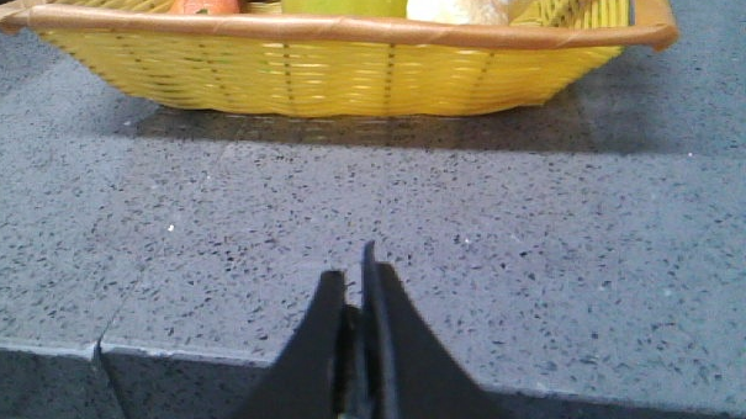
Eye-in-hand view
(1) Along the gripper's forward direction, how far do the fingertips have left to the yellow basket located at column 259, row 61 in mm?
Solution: 175 mm
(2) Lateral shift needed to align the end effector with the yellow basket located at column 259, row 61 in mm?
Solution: left 44 mm
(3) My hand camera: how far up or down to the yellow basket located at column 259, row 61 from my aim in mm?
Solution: up 11 mm
